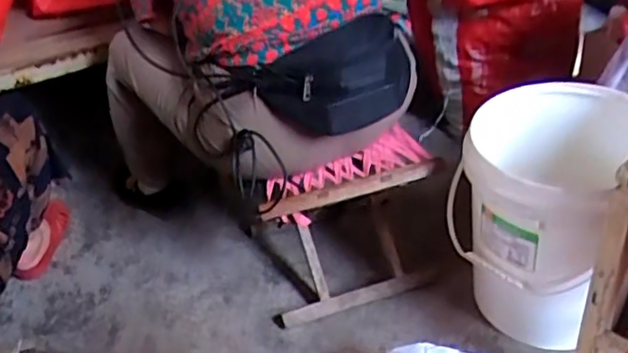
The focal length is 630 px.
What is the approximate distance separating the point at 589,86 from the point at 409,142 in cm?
31.6

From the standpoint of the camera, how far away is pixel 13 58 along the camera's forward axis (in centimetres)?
140.8

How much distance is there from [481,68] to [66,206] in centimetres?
107.5

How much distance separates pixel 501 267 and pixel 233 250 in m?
0.590

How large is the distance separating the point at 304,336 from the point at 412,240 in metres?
0.290

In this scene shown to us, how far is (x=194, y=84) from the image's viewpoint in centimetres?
99.6

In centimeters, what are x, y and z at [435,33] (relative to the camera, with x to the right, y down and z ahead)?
(31.7, -37.1, 163.5)

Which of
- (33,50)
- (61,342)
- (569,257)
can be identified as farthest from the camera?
(33,50)

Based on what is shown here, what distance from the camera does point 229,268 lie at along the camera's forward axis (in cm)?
134.7

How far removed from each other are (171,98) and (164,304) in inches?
17.60

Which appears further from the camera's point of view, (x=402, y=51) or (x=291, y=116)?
(x=402, y=51)

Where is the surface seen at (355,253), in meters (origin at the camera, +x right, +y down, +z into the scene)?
(0.085, 0.160, 1.306)

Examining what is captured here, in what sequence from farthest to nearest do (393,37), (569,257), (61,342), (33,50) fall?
(33,50)
(61,342)
(393,37)
(569,257)

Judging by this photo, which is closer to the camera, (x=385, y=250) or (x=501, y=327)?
(x=501, y=327)

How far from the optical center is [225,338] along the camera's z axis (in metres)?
1.222

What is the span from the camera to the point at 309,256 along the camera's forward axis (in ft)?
3.956

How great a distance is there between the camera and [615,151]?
3.715 feet

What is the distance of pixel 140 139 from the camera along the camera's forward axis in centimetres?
129.9

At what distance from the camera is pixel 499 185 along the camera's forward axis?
936mm

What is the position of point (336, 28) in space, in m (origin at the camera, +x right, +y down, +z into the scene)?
(0.035, -0.229, 0.977)

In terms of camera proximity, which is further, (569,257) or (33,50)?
(33,50)

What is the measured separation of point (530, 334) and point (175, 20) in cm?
80.0

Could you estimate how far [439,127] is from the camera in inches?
66.87
